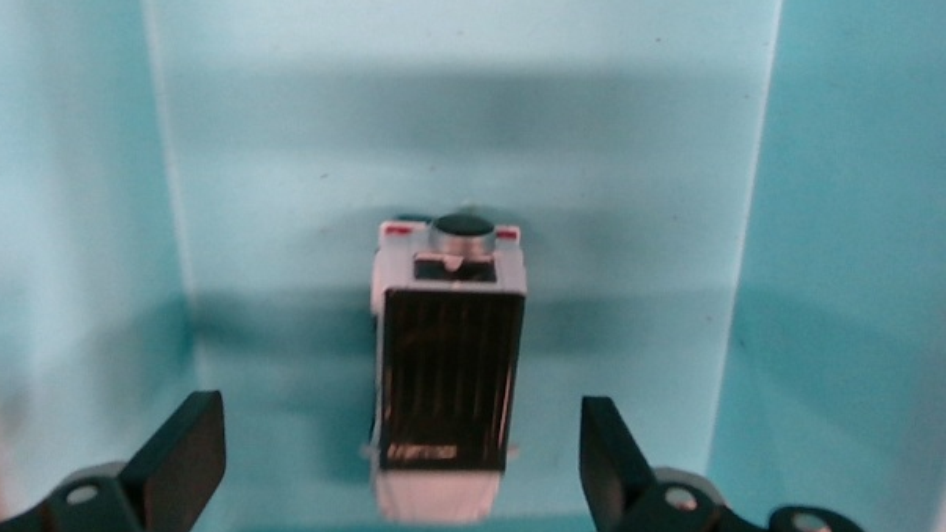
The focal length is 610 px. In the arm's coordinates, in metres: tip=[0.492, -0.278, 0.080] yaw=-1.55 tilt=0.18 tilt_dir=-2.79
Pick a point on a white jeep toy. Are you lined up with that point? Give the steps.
White jeep toy: pixel (447, 361)
Where the gripper would land: (407, 362)
Offset right in the image: about 0.012 m
Offset up in the image: about 0.000 m
Image right, in the arm's axes = (cos(yaw), sin(yaw)) = (cos(-1.55), sin(-1.55)) = (0.021, -1.000)
Image up, in the arm's axes = (-sin(yaw), cos(yaw)) = (1.000, 0.021)
Move = offset right * image right + offset up * image up = 0.012 * (0.021, -1.000) + 0.000 * (1.000, 0.021) = (0.000, -0.012) m
Goal = tip + move = (0.492, -0.278) + (0.000, -0.012) = (0.492, -0.290) m
Distance to move = sqrt(0.000^2 + (-0.012)^2) = 0.012 m
Lined up (within 0.02 m)? 0.012 < 0.02, so yes
